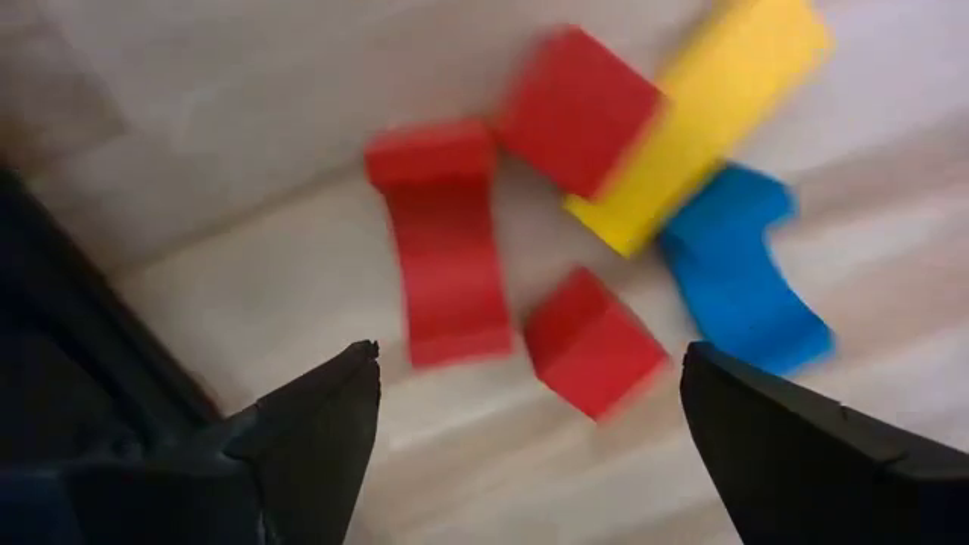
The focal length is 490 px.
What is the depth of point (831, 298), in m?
0.175
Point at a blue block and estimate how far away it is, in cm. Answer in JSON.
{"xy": [754, 318], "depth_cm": 15.0}
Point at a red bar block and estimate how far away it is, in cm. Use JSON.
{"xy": [429, 161], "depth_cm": 11.0}
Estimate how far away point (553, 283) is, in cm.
16.0
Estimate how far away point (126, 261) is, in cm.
14.3
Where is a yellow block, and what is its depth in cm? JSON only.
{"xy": [759, 47], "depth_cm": 12.0}
